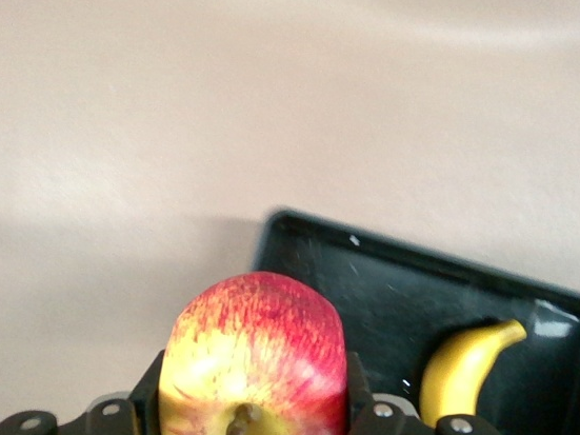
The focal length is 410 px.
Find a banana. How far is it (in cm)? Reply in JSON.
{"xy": [456, 372], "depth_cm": 32.7}
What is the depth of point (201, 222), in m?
0.361
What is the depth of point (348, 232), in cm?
28.3
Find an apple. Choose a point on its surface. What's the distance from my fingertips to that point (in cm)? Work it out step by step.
Where the fingertips would meet: pixel (257, 384), depth ≈ 16.4 cm
Apple: pixel (253, 382), depth ≈ 11.8 cm
Ahead = object depth - fingertip depth = 11.8 - 16.4 = -4.6 cm
Right of the fingertips ≈ 0.2 cm
Down from the fingertips ≈ -1.8 cm
Straight-line distance = sqrt(ahead^2 + right^2 + down^2) = sqrt((-4.6)^2 + 0.2^2 + (-1.8)^2) = 4.9 cm
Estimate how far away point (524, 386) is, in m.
0.364
